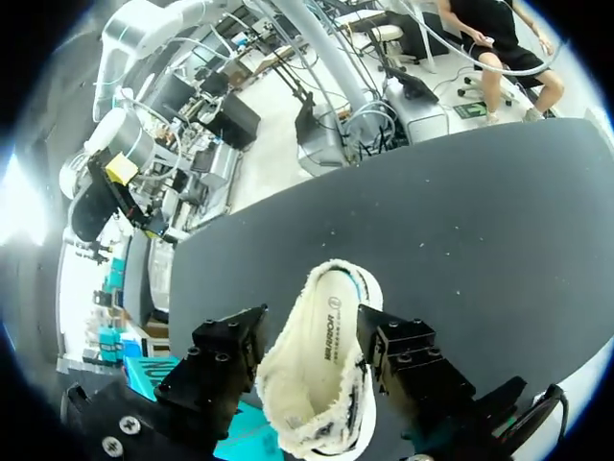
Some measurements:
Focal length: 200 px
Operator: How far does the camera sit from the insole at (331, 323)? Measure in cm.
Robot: Estimated at 16.5 centimetres.
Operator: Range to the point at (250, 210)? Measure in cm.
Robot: The camera is 36.3 centimetres from the point at (250, 210).
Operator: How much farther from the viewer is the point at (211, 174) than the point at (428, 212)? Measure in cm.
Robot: My estimate is 145.0 centimetres.
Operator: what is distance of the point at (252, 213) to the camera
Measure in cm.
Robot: 35.8 centimetres or so.
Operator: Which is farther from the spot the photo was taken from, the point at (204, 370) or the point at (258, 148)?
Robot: The more distant is the point at (258, 148).
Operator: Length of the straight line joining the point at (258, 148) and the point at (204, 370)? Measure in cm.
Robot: Looks like 208.2 centimetres.
